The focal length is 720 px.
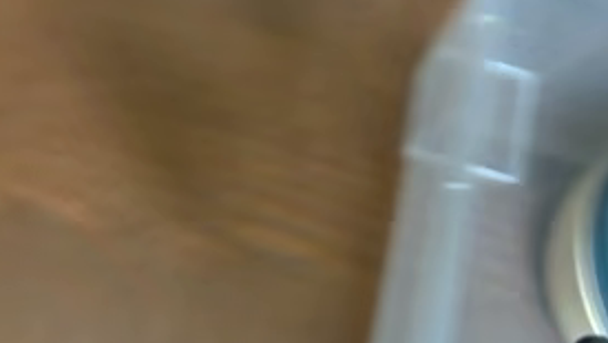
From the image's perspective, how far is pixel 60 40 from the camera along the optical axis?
0.417m

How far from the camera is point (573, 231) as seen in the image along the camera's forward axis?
38.9 centimetres

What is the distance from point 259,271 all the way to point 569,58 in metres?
0.224

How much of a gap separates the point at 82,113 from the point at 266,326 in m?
0.160

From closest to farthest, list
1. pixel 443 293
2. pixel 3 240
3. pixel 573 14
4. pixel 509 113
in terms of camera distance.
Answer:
pixel 443 293 < pixel 3 240 < pixel 573 14 < pixel 509 113

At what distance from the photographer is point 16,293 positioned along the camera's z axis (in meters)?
0.372

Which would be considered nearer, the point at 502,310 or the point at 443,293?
the point at 443,293

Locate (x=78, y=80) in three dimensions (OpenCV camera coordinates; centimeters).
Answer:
(-13.5, -5.4, 41.3)

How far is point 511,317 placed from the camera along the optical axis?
0.431 m

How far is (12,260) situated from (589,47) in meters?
0.347

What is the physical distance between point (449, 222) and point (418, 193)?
149 millimetres

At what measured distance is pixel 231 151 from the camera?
42.3 cm

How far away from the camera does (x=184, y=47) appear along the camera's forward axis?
1.426 ft

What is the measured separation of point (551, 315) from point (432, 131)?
0.124 m

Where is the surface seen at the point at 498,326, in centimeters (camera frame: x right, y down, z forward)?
(10.7, 8.6, 42.8)

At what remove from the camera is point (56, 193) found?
15.43 inches

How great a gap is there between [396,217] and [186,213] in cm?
12.4

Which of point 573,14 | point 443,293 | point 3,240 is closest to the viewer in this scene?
point 443,293

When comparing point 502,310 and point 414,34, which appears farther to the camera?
point 414,34

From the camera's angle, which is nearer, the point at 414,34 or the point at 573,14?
the point at 573,14

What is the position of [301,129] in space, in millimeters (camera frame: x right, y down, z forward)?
(-3, -26, 438)

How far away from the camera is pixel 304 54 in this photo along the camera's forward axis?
452 mm

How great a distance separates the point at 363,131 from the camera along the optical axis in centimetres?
44.7
